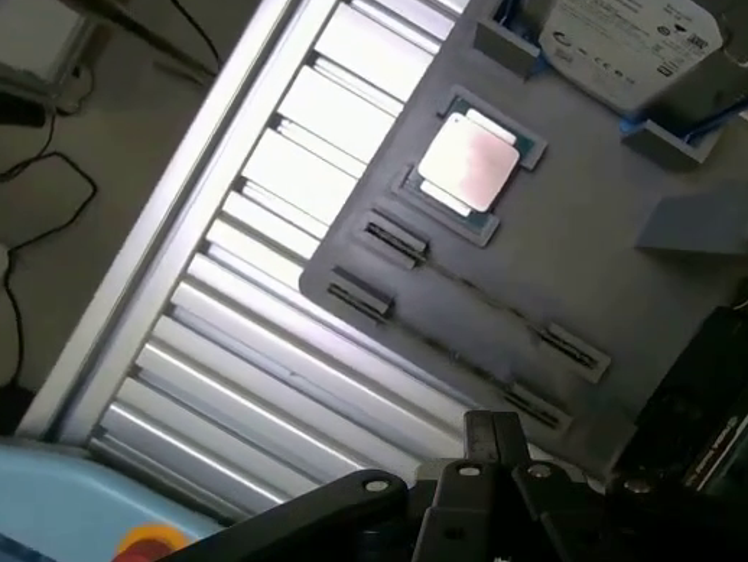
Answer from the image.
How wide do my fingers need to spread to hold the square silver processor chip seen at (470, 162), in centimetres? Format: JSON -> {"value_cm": 4.2}
